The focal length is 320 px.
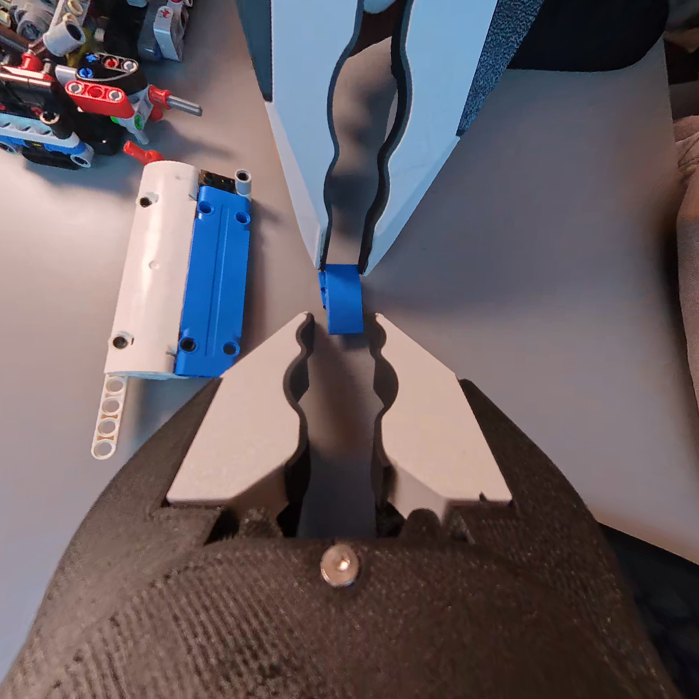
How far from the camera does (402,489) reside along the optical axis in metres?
0.07

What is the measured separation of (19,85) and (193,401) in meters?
0.15

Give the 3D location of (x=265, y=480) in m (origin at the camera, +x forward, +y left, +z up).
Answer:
(0.066, 0.018, -0.027)

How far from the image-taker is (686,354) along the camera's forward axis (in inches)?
7.05

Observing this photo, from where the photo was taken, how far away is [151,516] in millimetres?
60

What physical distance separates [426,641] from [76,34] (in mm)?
223

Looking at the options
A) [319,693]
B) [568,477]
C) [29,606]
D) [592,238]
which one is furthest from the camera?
[592,238]

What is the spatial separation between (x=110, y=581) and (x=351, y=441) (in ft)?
0.34

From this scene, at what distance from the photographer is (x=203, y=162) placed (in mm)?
162

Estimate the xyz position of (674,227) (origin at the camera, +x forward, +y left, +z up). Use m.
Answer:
(0.193, -0.192, 0.072)

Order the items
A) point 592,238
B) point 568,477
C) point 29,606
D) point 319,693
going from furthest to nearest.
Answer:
point 592,238 → point 568,477 → point 29,606 → point 319,693

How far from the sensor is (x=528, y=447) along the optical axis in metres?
0.08

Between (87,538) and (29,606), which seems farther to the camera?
(29,606)

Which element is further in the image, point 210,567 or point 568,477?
point 568,477

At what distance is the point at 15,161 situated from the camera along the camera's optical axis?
149 millimetres

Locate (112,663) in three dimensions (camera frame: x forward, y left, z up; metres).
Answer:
(0.040, 0.030, -0.040)

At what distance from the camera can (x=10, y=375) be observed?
0.13 meters

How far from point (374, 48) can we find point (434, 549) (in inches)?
9.93

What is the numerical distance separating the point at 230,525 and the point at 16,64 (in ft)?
0.69

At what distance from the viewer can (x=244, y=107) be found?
6.73 inches

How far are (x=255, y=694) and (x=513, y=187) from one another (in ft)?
0.73

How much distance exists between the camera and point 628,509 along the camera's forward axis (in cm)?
15.9

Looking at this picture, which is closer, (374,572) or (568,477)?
(374,572)
